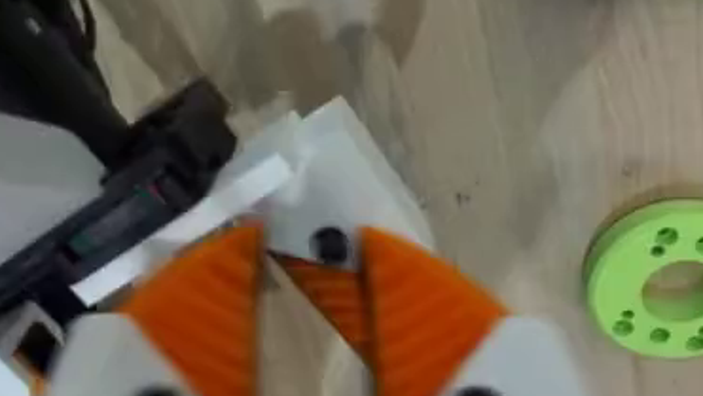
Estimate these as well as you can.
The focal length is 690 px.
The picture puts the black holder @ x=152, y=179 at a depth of 17.6 cm.
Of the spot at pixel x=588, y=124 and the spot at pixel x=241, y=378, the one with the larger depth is the spot at pixel x=588, y=124.
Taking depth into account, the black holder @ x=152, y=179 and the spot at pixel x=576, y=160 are 24.8 cm apart.
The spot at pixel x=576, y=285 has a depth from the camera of 39.3 cm.
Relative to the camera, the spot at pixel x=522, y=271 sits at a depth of 39.3 cm.
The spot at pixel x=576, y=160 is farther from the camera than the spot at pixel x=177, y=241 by 18.0 cm.
